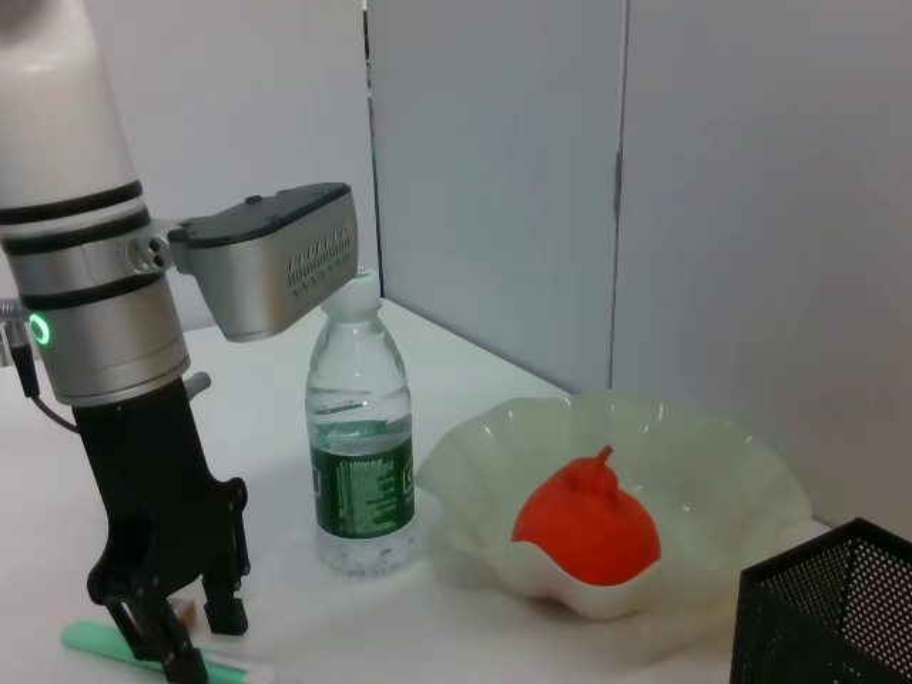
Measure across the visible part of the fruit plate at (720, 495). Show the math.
True span ≈ 20.4 cm
Edges: (443, 516), (804, 491)
Span in the image = sqrt((804 - 443)^2 + (516 - 491)^2) = 362 px
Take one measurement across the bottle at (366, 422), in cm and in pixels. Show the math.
True span ≈ 5.7 cm
Edges: (308, 425), (411, 420)
Span in the image = sqrt((411 - 308)^2 + (425 - 420)^2) = 103 px
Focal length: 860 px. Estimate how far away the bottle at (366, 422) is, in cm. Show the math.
Depth = focal length * true span / span in the image = 860 * 5.7 / 103 = 47.6 cm
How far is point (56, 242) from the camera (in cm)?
32.9
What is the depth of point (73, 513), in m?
0.579
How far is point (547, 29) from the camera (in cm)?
68.2
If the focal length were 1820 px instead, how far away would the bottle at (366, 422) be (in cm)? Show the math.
Depth = focal length * true span / span in the image = 1820 * 5.7 / 103 = 100.7 cm
